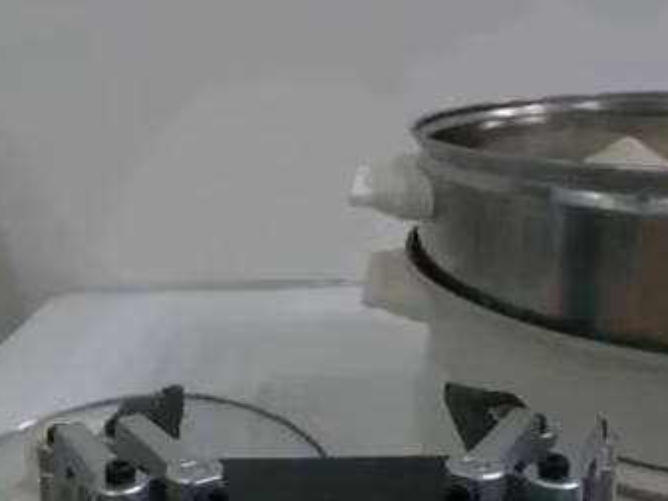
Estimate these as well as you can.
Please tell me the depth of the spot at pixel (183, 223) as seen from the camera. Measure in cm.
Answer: 73 centimetres.
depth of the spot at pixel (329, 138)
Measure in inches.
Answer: 28 inches.
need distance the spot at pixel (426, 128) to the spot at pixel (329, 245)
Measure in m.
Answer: 0.34 metres.
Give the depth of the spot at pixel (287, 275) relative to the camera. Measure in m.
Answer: 0.75 metres.
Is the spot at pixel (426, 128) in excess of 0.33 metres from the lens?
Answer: Yes.
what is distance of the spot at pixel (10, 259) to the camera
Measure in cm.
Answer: 74 centimetres.
